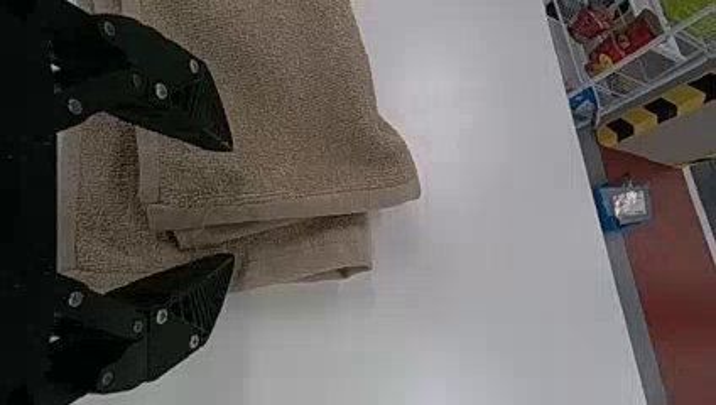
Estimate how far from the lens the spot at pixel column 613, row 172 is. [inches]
79.4 in
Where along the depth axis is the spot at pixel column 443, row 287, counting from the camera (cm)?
26.8 cm
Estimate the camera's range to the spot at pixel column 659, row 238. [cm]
202.0 cm
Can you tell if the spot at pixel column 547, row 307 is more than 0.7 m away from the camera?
no
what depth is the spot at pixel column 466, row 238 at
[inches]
11.5 in
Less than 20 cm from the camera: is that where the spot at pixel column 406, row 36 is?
no
